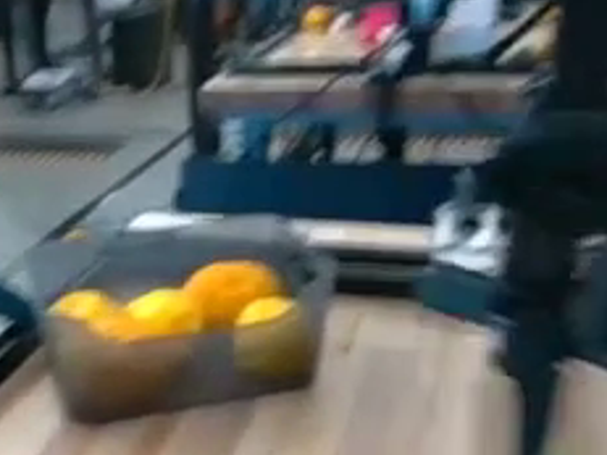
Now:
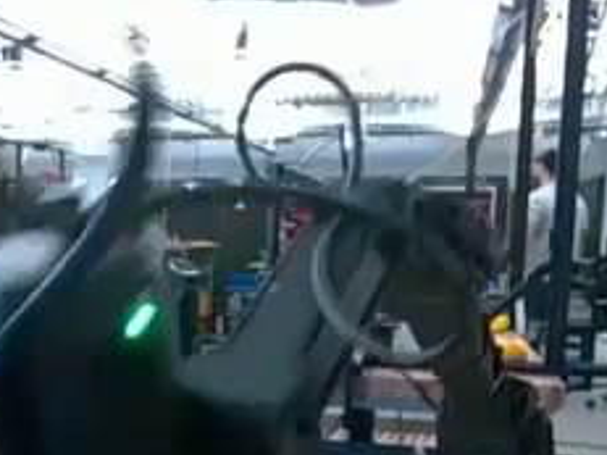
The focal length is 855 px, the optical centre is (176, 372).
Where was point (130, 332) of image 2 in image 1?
moved
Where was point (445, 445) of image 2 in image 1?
[498, 180]
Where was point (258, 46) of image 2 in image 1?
out of view
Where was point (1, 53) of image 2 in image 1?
out of view
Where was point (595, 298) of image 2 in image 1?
out of view
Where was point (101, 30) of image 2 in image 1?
out of view
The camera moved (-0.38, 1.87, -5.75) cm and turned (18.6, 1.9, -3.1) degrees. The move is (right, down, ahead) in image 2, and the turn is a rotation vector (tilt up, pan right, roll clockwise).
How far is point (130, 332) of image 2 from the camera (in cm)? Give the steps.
In image 1: it moved, so can't triangulate
Estimated depth ~ 22.8 cm
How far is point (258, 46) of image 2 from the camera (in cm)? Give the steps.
In image 1: out of view, so can't triangulate
Estimated depth ~ 526.6 cm
